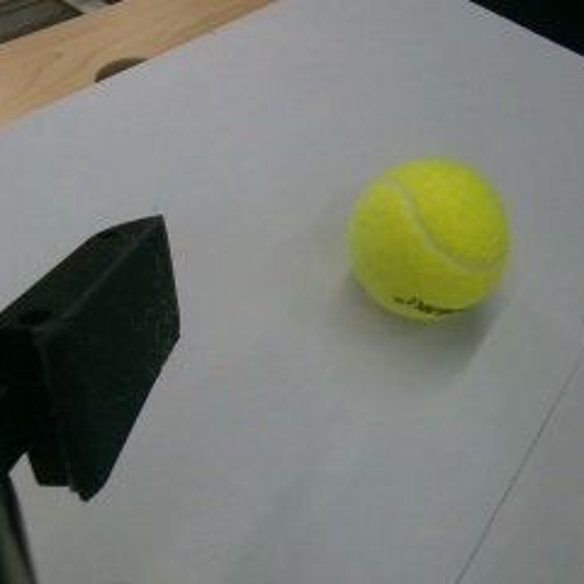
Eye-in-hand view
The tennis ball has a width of 6.1 centimetres.
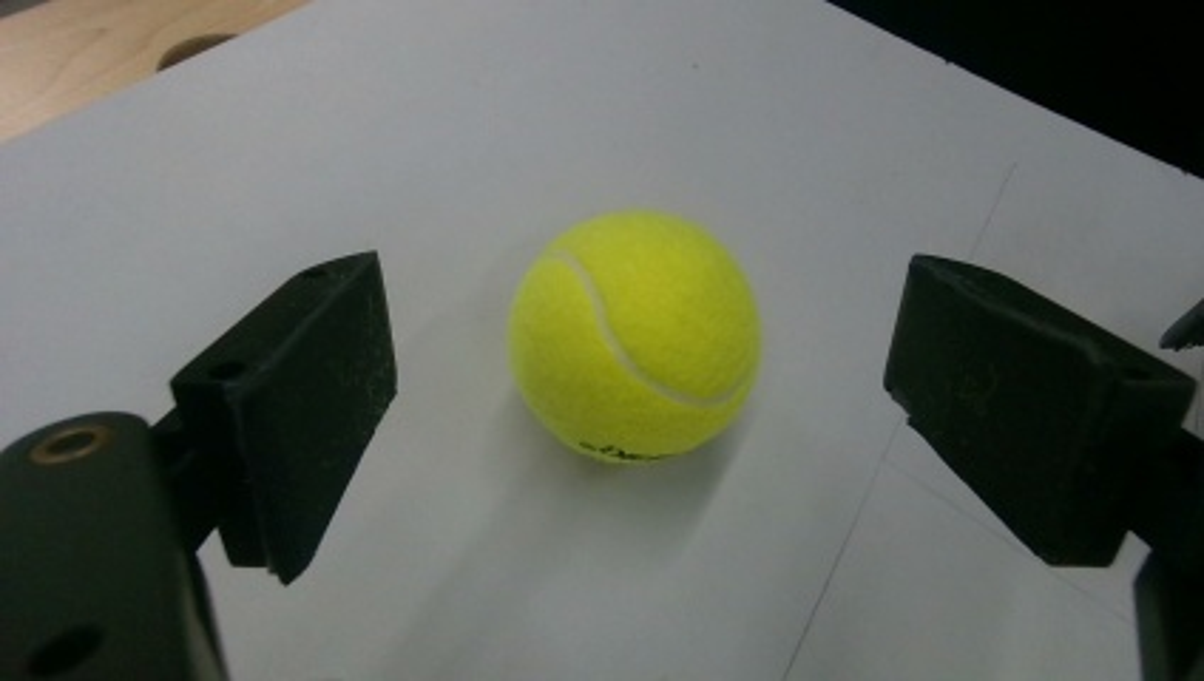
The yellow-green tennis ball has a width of 6.1 centimetres.
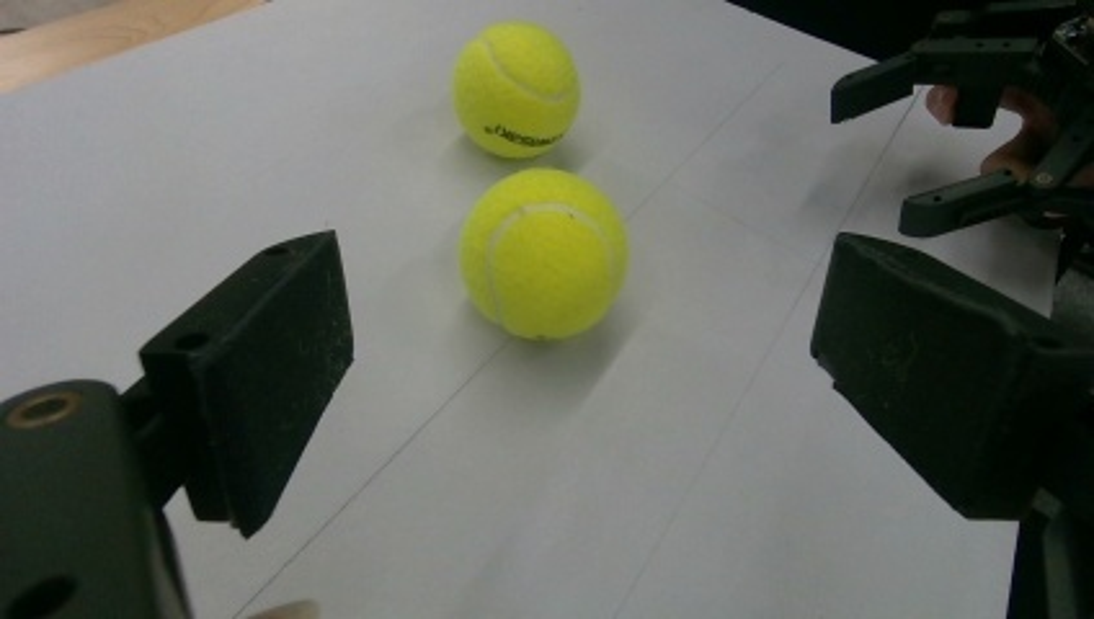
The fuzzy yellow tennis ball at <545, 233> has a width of 6.2 centimetres.
